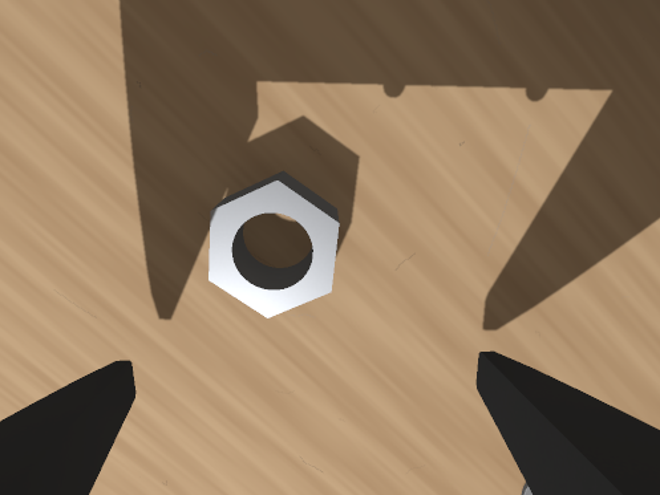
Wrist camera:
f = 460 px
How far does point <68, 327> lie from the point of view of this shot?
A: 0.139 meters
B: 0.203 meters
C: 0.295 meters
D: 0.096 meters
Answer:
A
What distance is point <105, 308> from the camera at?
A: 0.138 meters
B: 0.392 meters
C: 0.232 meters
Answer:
A
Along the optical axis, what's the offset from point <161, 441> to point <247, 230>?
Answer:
-0.021 meters
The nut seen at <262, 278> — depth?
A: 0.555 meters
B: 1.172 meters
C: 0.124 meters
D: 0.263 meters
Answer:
C
